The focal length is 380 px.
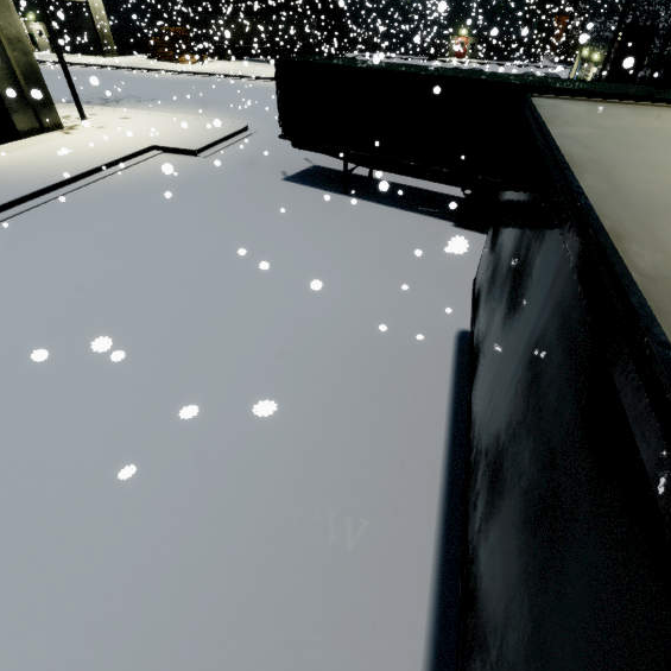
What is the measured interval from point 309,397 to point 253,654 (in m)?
3.20

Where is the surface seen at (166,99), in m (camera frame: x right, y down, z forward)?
(-10.99, -15.47, 24.92)

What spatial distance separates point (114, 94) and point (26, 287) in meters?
24.5

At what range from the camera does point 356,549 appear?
14.6 ft

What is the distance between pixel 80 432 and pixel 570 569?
627 centimetres

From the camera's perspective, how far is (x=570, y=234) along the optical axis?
208 cm

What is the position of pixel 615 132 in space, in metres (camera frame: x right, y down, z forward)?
(2.61, -1.89, 3.39)

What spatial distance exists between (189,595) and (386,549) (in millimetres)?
2173

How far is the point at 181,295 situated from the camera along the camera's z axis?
8.30 metres

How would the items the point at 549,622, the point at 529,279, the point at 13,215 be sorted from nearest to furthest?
1. the point at 549,622
2. the point at 529,279
3. the point at 13,215

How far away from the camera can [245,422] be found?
229 inches

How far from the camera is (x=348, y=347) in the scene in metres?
7.07

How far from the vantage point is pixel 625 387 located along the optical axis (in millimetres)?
1267

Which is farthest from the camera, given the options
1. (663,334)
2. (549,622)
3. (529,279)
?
(529,279)

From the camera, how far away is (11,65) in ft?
50.6

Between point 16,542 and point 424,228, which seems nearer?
point 16,542

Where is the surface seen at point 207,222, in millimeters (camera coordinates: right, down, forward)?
(-3681, -3262, 11025)

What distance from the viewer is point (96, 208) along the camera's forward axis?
11.7 m

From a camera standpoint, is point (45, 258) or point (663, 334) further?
point (45, 258)

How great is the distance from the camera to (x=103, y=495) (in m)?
4.97

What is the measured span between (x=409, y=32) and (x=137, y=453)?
61940mm

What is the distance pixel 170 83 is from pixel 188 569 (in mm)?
35558

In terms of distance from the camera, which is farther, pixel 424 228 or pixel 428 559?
pixel 424 228
